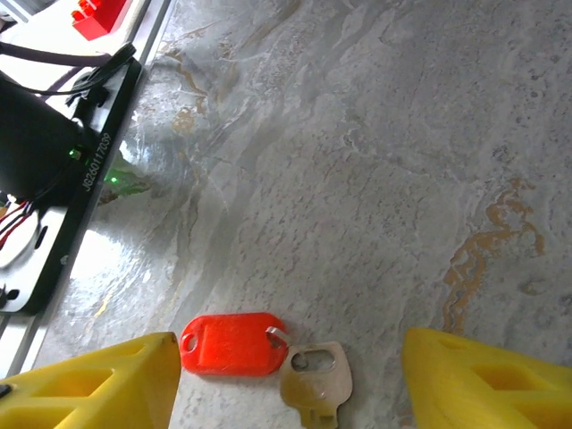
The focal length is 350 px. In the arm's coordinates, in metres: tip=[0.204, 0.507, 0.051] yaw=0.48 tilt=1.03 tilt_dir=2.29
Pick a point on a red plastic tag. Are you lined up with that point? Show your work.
Red plastic tag: pixel (233, 343)
Spot straight below the gripper: (323, 362)
Gap right in the image ≈ -0.033 m
Gap up in the image ≈ 0.008 m
Image right, in the arm's axes = (cos(yaw), sin(yaw)) = (cos(0.48), sin(0.48)) = (0.887, 0.462)
Image up, in the arm's axes = (-sin(yaw), cos(yaw)) = (-0.462, 0.887)
Move = gap right × image right + gap up × image up = -0.033 × (0.887, 0.462) + 0.008 × (-0.462, 0.887) = (-0.033, -0.008) m
Goal = tip + move = (0.204, 0.507) + (-0.033, -0.008) = (0.171, 0.499) m
Length of the move = √((-0.033)² + (-0.008)²) = 0.034 m
Lined up (within 0.02 m)? 0.034 ≥ 0.02, so no
